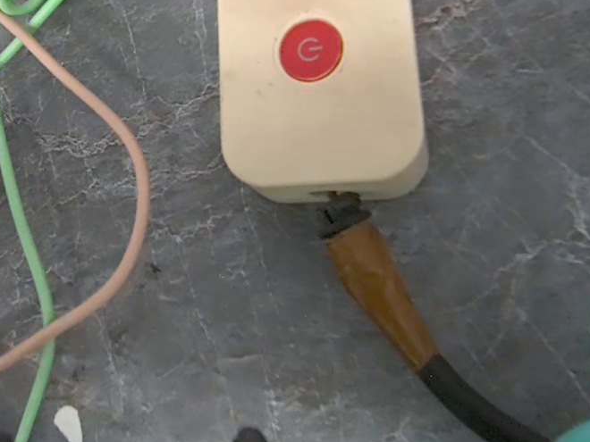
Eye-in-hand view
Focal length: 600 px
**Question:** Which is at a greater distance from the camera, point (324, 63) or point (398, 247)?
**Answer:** point (398, 247)

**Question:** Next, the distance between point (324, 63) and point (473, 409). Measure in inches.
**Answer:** 3 inches

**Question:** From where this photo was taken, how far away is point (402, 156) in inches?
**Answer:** 6 inches

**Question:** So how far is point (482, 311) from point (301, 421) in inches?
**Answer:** 2 inches

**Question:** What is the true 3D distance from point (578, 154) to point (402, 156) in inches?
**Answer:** 2 inches

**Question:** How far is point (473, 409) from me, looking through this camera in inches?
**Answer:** 6 inches

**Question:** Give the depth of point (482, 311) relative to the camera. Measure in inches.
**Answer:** 7 inches

